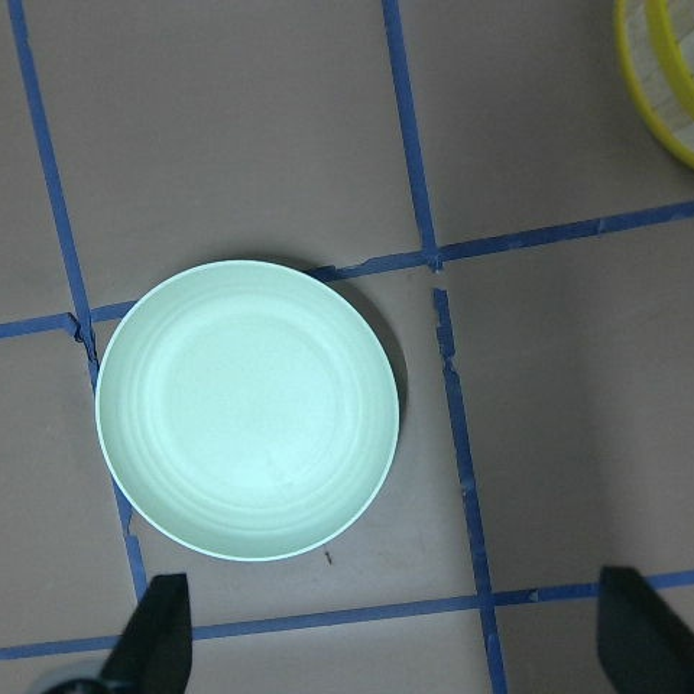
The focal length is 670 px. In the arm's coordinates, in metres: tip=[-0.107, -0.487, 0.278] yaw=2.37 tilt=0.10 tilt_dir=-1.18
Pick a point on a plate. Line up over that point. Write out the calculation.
Plate: at (249, 396)
Where the gripper would land: (400, 409)
Error right in the image ~ -0.102 m
Error up in the image ~ 0.006 m
Image right, in the arm's axes = (cos(yaw), sin(yaw)) = (cos(2.37), sin(2.37)) = (-0.717, 0.697)
Image up, in the arm's axes = (-sin(yaw), cos(yaw)) = (-0.697, -0.717)
Move = error right * image right + error up * image up = -0.102 * (-0.717, 0.697) + 0.006 * (-0.697, -0.717) = (0.069, -0.075) m
New position = tip + move = (-0.107, -0.487) + (0.069, -0.075) = (-0.038, -0.562) m
Distance to move = sqrt(0.069**2 + (-0.075)**2) = 0.102 m
Lined up before moving (within 0.02 m)? 0.102 >= 0.02, so no
